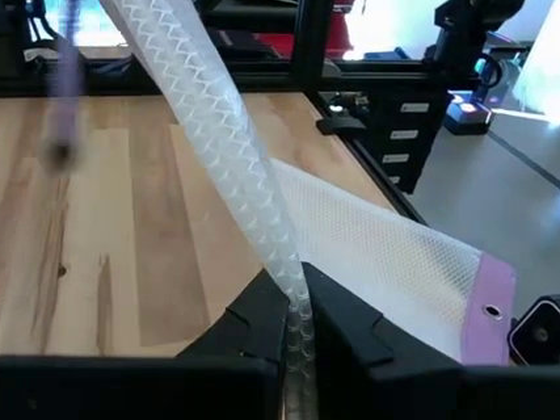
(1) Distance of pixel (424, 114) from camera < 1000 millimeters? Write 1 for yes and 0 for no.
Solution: 1
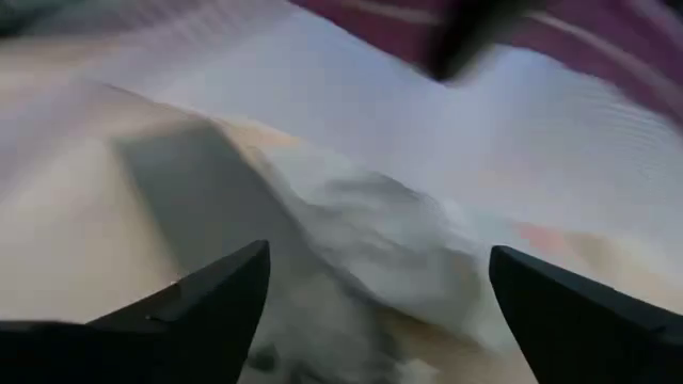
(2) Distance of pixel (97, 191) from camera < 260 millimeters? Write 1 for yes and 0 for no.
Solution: 1
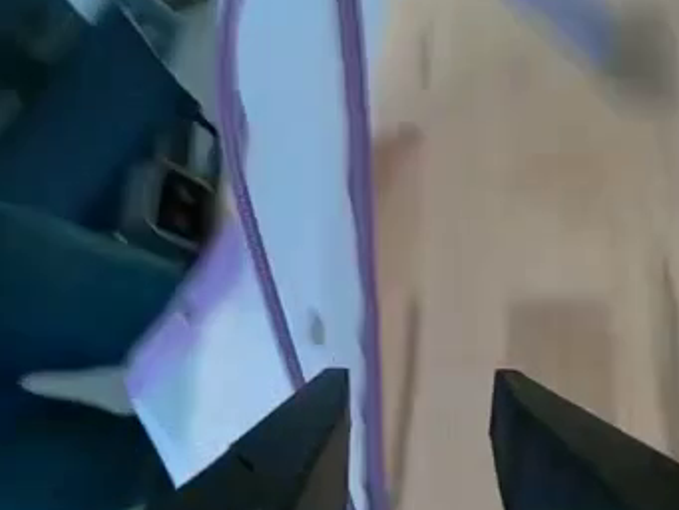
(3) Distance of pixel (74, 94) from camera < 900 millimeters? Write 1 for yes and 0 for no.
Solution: 0
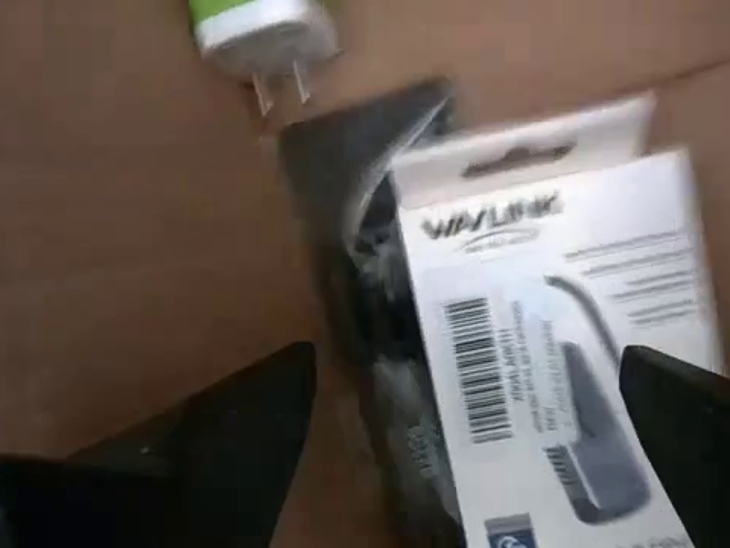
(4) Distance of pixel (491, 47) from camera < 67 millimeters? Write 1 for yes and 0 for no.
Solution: 0
